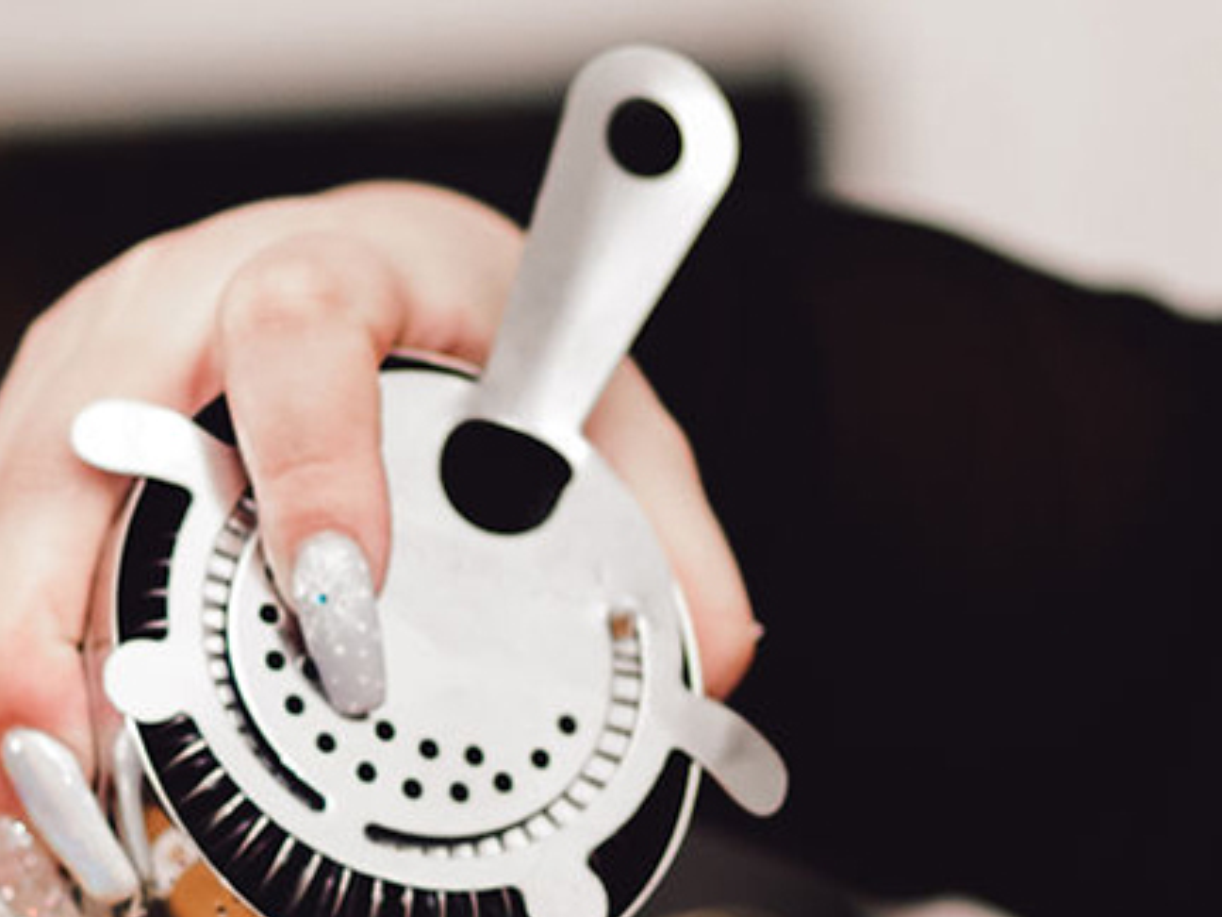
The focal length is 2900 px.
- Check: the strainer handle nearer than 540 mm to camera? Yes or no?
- Yes
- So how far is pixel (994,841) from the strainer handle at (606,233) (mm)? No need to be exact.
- 219 mm
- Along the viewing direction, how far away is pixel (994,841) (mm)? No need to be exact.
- 583 mm
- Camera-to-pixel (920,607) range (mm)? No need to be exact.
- 567 mm
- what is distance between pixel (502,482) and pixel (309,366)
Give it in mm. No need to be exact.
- 31 mm
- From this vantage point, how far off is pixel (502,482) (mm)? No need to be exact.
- 401 mm
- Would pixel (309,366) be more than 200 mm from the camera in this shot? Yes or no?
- Yes
